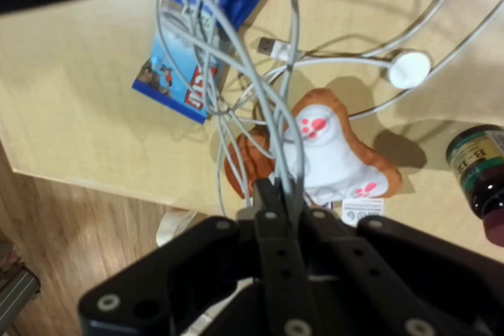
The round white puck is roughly 0.029m across.
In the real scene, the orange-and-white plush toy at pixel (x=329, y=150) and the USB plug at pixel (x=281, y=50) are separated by 0.090m, point to point.
